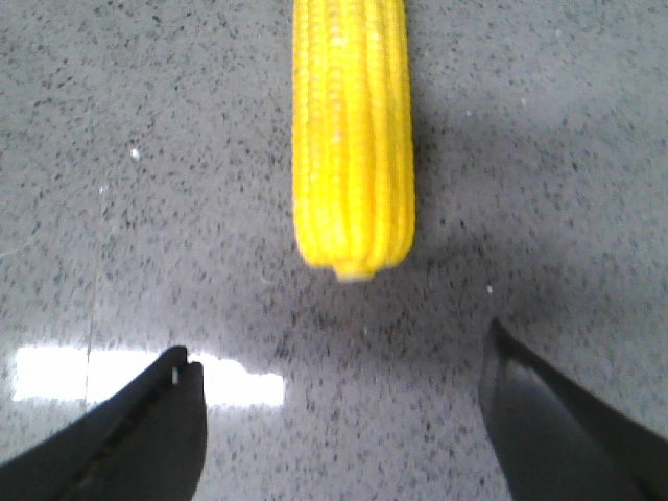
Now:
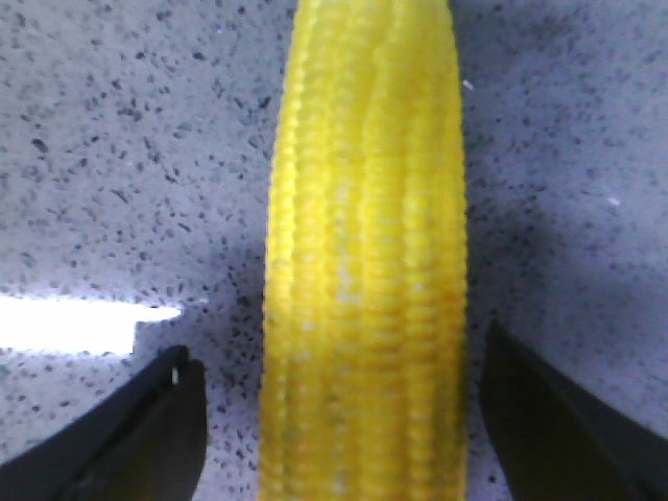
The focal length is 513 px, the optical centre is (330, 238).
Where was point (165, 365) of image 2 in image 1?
on the gripper
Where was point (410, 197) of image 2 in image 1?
out of view
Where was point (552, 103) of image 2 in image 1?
out of view
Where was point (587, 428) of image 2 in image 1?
on the gripper
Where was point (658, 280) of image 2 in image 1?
[541, 90]
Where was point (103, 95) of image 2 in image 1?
out of view
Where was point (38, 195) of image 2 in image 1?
[155, 46]
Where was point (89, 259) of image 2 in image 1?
[185, 83]
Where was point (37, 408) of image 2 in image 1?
[154, 173]
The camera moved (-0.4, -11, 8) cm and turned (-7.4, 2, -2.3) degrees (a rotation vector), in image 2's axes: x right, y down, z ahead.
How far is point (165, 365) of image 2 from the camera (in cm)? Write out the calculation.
Match in image 1: it moves with the camera, so can't triangulate
Estimated depth: about 10.1 cm
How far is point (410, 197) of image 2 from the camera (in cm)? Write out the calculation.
Match in image 1: out of view, so can't triangulate
Estimated depth: about 10.5 cm
